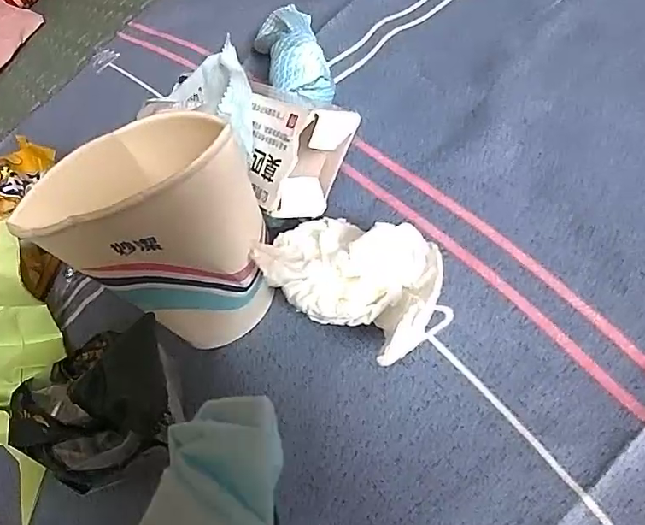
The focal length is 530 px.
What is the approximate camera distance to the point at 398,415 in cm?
16.3

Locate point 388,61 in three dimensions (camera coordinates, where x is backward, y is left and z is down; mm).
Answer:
(-261, -37, -106)

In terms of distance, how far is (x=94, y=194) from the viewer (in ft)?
0.517

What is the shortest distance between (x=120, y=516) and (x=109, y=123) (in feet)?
0.877

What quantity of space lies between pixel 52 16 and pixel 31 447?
26.62 inches

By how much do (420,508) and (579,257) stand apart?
10.0 centimetres

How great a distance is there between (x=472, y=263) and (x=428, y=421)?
0.059m

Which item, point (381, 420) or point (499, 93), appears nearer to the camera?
point (381, 420)

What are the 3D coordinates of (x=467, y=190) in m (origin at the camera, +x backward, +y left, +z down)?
(-0.201, -0.057, -0.030)

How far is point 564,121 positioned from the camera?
0.203 m

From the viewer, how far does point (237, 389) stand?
0.188 m

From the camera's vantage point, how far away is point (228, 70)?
196 mm

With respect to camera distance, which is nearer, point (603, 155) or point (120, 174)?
point (120, 174)

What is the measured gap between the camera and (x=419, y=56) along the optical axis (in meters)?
0.256

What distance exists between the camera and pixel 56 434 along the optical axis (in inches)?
6.09

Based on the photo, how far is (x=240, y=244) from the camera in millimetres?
169

